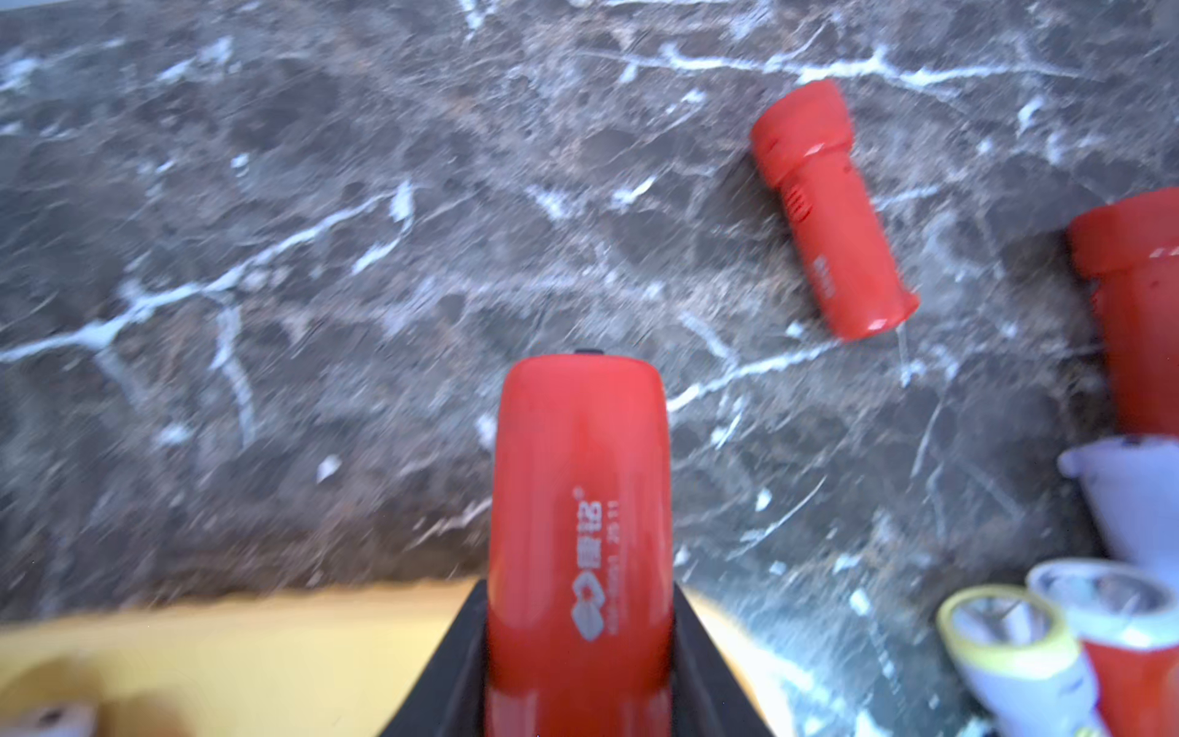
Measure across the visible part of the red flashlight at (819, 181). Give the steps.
True size ≈ 12.0 cm
Edges: (787, 96), (876, 333)
Apparent size = √((876 - 787)² + (333 - 96)²) = 253 px
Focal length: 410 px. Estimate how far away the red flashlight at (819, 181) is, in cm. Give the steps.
Depth = focal length × true size / apparent size = 410 × 12.0 / 253 = 19.4 cm
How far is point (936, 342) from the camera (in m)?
0.233
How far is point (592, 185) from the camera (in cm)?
24.0
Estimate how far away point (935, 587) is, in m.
0.215
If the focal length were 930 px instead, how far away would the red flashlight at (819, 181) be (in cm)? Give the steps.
Depth = focal length × true size / apparent size = 930 × 12.0 / 253 = 44.1 cm
